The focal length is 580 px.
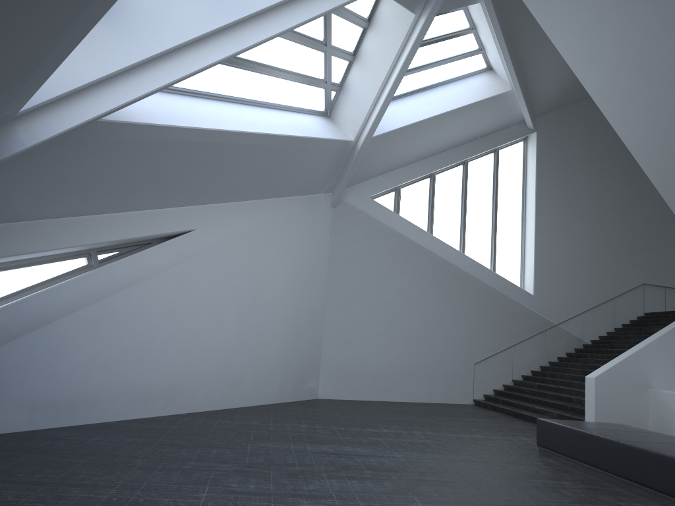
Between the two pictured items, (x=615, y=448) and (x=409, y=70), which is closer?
(x=615, y=448)

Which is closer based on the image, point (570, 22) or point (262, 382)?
point (570, 22)

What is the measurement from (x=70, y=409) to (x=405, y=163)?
12462mm

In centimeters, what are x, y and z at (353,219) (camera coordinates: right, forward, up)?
(49, 1765, 101)

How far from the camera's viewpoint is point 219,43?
8.62 meters

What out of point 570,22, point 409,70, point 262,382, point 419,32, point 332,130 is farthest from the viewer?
point 409,70

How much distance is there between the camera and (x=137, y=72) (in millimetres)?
7968

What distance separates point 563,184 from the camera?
69.1 ft

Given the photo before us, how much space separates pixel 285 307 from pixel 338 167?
4.22 meters

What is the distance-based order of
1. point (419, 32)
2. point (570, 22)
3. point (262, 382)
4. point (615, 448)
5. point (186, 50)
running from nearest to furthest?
1. point (615, 448)
2. point (186, 50)
3. point (570, 22)
4. point (419, 32)
5. point (262, 382)

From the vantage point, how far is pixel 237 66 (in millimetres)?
11392

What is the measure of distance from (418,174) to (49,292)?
12495 mm

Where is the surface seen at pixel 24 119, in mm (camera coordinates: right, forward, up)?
(-3865, 7209, 1646)

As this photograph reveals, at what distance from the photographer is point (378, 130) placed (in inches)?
643

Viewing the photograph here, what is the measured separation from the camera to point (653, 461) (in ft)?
22.4

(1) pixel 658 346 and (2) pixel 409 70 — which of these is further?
(2) pixel 409 70

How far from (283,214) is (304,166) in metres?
1.33

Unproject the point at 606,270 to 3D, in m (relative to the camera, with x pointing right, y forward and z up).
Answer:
(9.85, 21.38, -0.64)

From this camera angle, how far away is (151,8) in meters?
7.89

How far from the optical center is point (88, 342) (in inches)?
367

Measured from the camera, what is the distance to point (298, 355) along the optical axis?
15534mm

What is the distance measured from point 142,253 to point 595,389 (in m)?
9.31

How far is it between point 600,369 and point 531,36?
30.9ft
